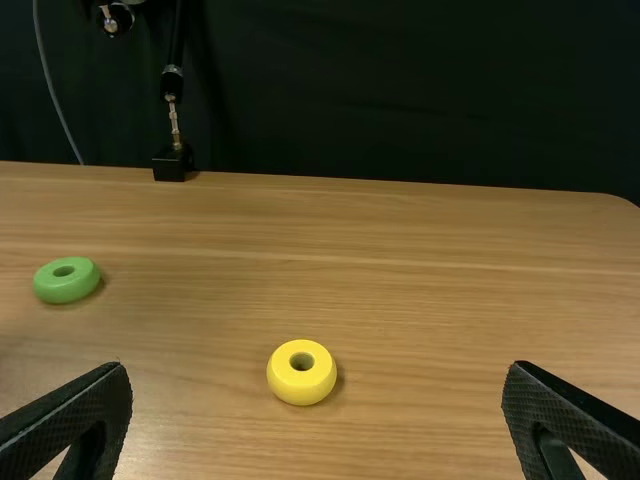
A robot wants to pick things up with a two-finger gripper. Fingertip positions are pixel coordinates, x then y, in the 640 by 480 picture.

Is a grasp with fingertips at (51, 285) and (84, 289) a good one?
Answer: No

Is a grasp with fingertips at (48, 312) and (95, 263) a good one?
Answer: Yes

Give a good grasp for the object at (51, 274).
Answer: [[23, 300], [112, 272]]

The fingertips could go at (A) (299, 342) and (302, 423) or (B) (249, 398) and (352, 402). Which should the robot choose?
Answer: A

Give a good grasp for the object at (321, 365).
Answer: [[252, 378], [351, 381]]

